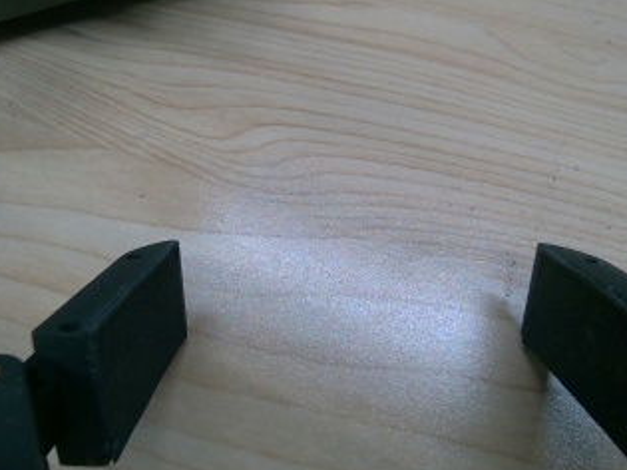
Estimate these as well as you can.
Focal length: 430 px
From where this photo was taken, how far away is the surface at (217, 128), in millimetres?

The surface at (217, 128) sits about 158 mm away.

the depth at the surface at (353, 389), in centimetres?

Roughly 11.2 cm from the viewpoint.

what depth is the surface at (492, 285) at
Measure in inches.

Its depth is about 5.0 in.

